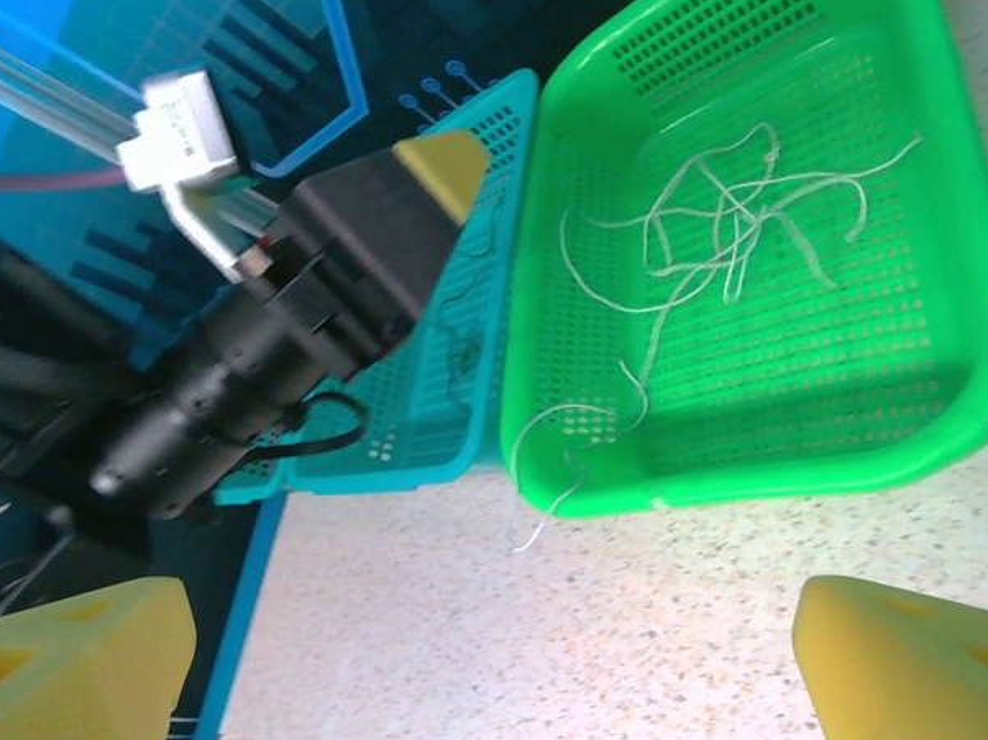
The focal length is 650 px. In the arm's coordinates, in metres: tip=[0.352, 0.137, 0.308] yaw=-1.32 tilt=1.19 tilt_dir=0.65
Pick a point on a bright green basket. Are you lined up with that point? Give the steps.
Bright green basket: pixel (795, 389)
Spot straight below the gripper: (976, 721)
Error right in the image ≈ -0.028 m
Error up in the image ≈ 0.171 m
Image right, in the arm's axes = (cos(yaw), sin(yaw)) = (cos(-1.32), sin(-1.32)) = (0.248, -0.969)
Image up, in the arm's axes = (-sin(yaw), cos(yaw)) = (0.969, 0.248)
Move = error right × image right + error up × image up = -0.028 × (0.248, -0.969) + 0.171 × (0.969, 0.248) = (0.159, 0.070) m
Target = tip + move = (0.352, 0.137) + (0.159, 0.070) = (0.511, 0.207) m
Length of the move = √(0.159² + 0.070²) = 0.174 m
Lined up (within 0.02 m)? 0.174 ≥ 0.02, so no
